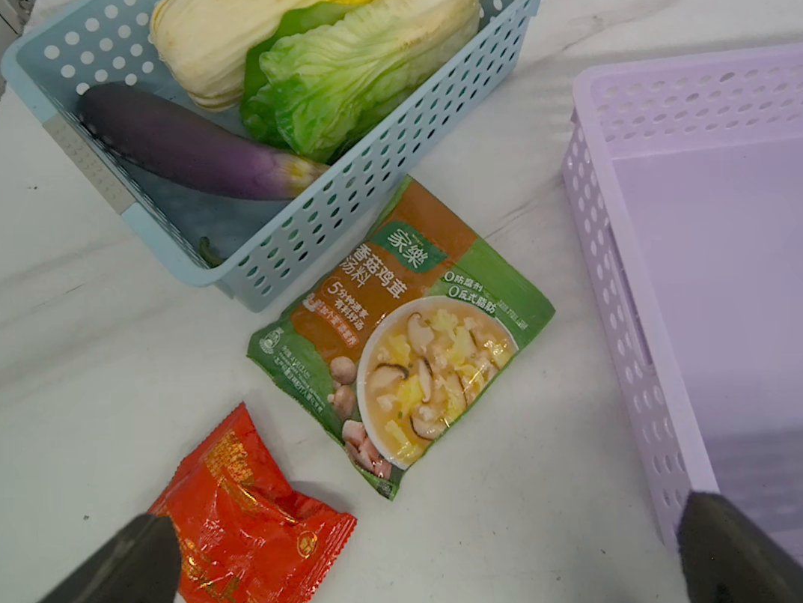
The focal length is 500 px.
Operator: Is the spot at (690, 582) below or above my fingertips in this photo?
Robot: below
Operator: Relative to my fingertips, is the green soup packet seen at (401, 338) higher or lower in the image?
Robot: higher
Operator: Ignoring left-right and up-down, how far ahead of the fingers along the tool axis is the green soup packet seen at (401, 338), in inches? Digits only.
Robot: 7.4
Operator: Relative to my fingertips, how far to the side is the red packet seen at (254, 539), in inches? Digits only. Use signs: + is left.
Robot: 3.0
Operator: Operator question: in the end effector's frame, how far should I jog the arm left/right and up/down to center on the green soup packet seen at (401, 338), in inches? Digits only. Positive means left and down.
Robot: -0.1, 3.8
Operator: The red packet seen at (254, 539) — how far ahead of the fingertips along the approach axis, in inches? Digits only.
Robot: 4.2
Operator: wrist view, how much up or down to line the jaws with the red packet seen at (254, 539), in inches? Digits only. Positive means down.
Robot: 6.2
